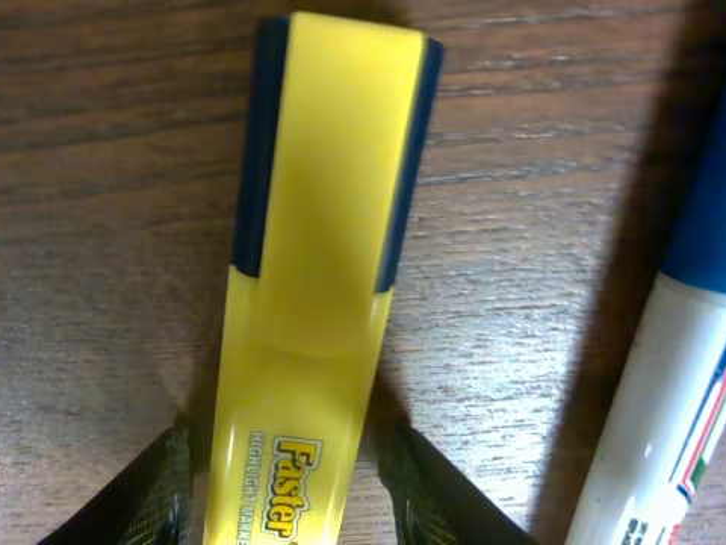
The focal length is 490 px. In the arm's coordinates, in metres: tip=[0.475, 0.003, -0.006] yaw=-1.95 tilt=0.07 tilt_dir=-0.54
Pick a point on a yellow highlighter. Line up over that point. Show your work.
Yellow highlighter: pixel (347, 73)
Going straight down, the gripper lands at: (292, 451)
Offset right in the picture: about 0.006 m
Offset up in the picture: about 0.067 m
Picture right, in the arm's axes = (cos(yaw), sin(yaw)) = (cos(-1.95), sin(-1.95)) = (-0.370, -0.929)
Picture up, in the arm's axes = (-sin(yaw), cos(yaw)) = (0.929, -0.370)
Move = offset right * picture right + offset up * picture up = 0.006 * (-0.370, -0.929) + 0.067 * (0.929, -0.370) = (0.060, -0.030) m
Target = tip + move = (0.475, 0.003) + (0.060, -0.030) = (0.535, -0.027) m
Distance to move = sqrt(0.060^2 + (-0.030)^2) = 0.067 m
Lined up before the move (within 0.02 m)? 0.067 >= 0.02, so no
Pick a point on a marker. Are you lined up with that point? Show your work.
Marker: pixel (716, 294)
Going straight down, the gripper lands at: (292, 451)
Offset right in the picture: about 0.060 m
Offset up in the picture: about 0.038 m
Picture right, in the arm's axes = (cos(yaw), sin(yaw)) = (cos(-1.95), sin(-1.95)) = (-0.370, -0.929)
Picture up, in the arm's axes = (-sin(yaw), cos(yaw)) = (0.929, -0.370)
Move = offset right * picture right + offset up * picture up = 0.060 * (-0.370, -0.929) + 0.038 * (0.929, -0.370) = (0.013, -0.070) m
Target = tip + move = (0.475, 0.003) + (0.013, -0.070) = (0.488, -0.067) m
Distance to move = sqrt(0.013^2 + (-0.070)^2) = 0.071 m
Lined up (within 0.02 m)? 0.071 >= 0.02, so no
